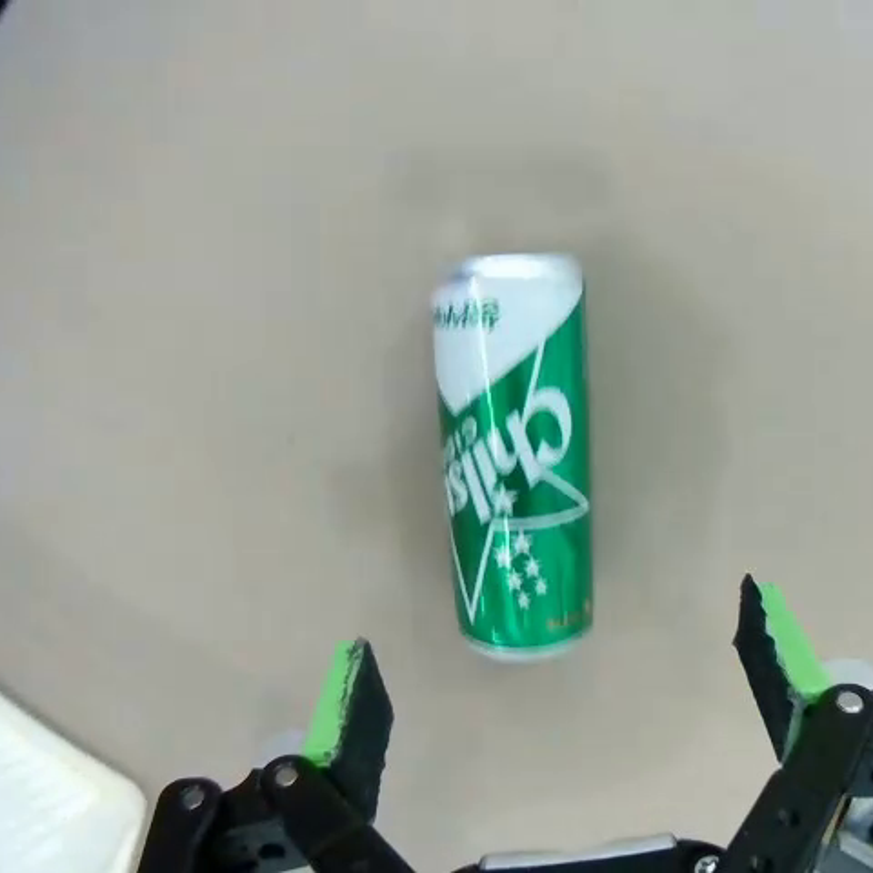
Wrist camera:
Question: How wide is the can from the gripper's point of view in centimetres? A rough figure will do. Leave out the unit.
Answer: 5

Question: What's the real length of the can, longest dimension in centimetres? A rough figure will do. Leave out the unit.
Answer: 13

